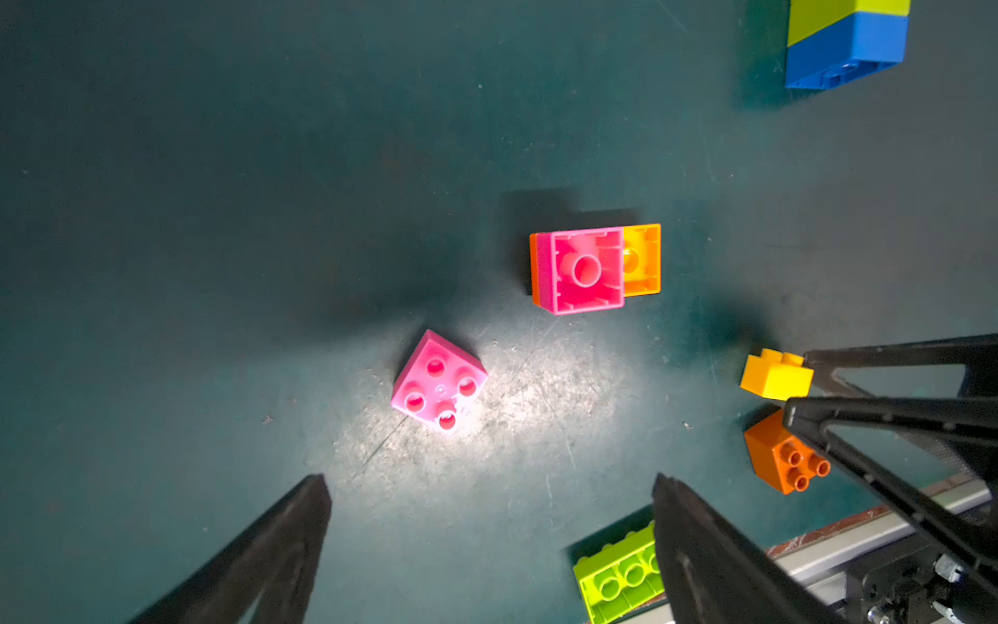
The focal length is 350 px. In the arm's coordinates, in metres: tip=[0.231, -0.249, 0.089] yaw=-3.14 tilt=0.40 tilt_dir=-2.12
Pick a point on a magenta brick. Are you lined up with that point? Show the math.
Magenta brick: at (442, 380)
Spot straight below the gripper: (465, 410)
Gap right in the picture ≈ -0.009 m
Gap up in the picture ≈ 0.013 m
Picture right, in the arm's axes = (cos(yaw), sin(yaw)) = (cos(-3.14), sin(-3.14)) = (-1.000, -0.002)
Picture up, in the arm's axes = (-sin(yaw), cos(yaw)) = (0.002, -1.000)
Move = gap right · picture right + gap up · picture up = -0.009 · (-1.000, -0.002) + 0.013 · (0.002, -1.000) = (0.009, -0.013) m
Goal = tip + move = (0.231, -0.249) + (0.009, -0.013) = (0.240, -0.262) m
Length of the move = √(0.009² + (-0.013)²) = 0.016 m
Lined up (within 0.02 m)? 0.016 < 0.02, so yes
